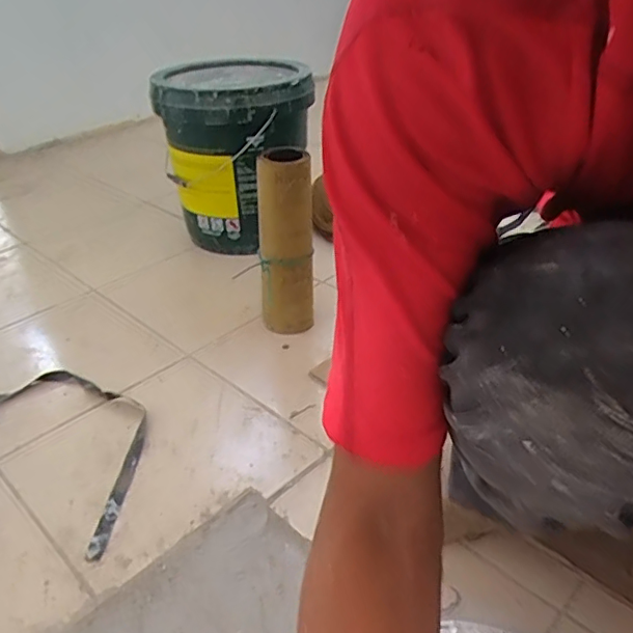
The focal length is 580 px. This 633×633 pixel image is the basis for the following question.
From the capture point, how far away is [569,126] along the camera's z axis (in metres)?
0.23

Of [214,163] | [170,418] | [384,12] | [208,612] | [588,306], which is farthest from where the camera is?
[214,163]

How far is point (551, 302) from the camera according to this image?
21.6 cm

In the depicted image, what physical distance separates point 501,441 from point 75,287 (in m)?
1.03

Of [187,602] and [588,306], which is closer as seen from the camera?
[588,306]

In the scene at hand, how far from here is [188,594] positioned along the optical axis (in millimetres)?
581

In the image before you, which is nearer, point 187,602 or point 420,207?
point 420,207

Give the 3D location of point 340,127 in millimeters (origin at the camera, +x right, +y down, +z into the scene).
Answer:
(11, -84, 258)

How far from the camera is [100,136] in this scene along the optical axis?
181.2 centimetres

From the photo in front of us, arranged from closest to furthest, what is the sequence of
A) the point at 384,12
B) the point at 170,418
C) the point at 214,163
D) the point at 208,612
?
1. the point at 384,12
2. the point at 208,612
3. the point at 170,418
4. the point at 214,163

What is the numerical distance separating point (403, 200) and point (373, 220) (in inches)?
0.66

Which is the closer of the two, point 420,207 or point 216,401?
point 420,207

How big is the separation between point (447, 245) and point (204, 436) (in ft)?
1.87

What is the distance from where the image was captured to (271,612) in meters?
0.56

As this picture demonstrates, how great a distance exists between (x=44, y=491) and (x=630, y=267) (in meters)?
0.69

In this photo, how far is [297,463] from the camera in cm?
71.8

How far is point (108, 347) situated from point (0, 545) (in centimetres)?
36.7

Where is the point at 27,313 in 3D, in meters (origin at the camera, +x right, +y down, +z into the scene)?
(-0.519, -0.005, 1.044)

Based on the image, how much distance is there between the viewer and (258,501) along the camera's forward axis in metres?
0.67

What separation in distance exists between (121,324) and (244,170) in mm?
357

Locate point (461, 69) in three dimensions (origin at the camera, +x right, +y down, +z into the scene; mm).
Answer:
(55, -94, 220)

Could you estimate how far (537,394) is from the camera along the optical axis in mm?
212

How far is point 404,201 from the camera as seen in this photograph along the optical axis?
0.848ft
